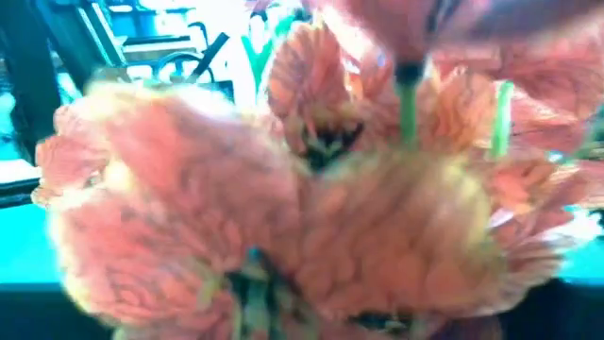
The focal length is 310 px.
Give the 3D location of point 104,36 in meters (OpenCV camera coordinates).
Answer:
(-0.181, -0.121, 0.280)

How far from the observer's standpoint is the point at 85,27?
0.882 ft

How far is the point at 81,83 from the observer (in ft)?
0.91

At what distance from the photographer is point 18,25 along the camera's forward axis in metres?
0.33

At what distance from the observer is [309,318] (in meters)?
0.06

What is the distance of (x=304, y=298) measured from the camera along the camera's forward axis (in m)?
0.06

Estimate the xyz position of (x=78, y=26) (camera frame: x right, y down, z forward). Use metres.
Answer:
(-0.194, -0.123, 0.266)

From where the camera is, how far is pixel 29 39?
1.134 ft

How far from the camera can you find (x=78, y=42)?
26.7 cm

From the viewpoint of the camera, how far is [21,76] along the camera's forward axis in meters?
0.36

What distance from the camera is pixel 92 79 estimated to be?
27.6 centimetres
